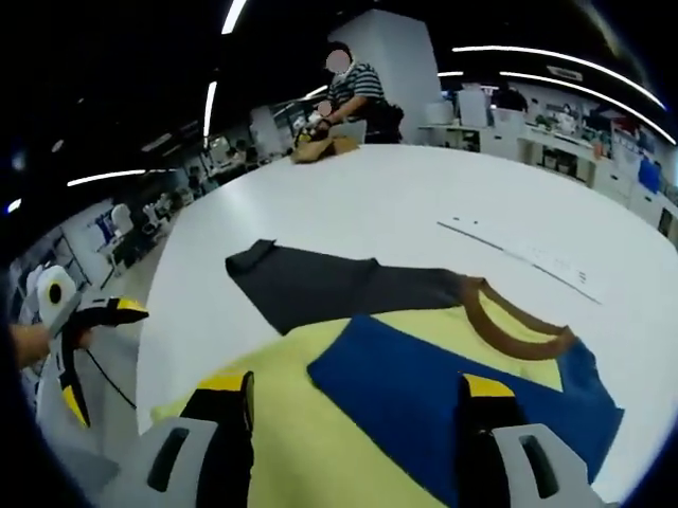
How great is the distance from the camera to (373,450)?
126 mm

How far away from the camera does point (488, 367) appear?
0.491ft

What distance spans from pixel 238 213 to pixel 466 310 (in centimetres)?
67.5

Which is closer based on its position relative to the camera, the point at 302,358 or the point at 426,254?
the point at 302,358

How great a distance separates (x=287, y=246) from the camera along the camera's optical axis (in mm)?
386

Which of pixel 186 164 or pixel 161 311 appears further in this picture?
pixel 186 164

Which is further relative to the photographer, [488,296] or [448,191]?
[448,191]

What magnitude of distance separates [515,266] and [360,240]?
232 mm

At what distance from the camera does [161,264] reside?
50.9 centimetres

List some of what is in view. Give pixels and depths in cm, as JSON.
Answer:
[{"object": "brown collar", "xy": [514, 323], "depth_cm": 17.2}, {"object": "brown bag", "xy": [318, 147], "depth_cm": 99.2}, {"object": "pale strip", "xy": [530, 254], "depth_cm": 24.2}]

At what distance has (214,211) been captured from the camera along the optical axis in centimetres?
77.7

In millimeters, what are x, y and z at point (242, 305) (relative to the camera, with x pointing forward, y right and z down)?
(287, -151, 46)

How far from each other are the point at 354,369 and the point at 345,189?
47.9cm

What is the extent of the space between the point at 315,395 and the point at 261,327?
4.53 inches

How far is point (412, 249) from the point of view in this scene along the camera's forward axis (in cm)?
30.6

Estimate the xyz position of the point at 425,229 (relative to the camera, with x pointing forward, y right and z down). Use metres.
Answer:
(0.338, 0.120, -0.069)

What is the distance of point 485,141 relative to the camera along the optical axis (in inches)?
59.91

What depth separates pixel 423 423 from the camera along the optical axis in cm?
13.1
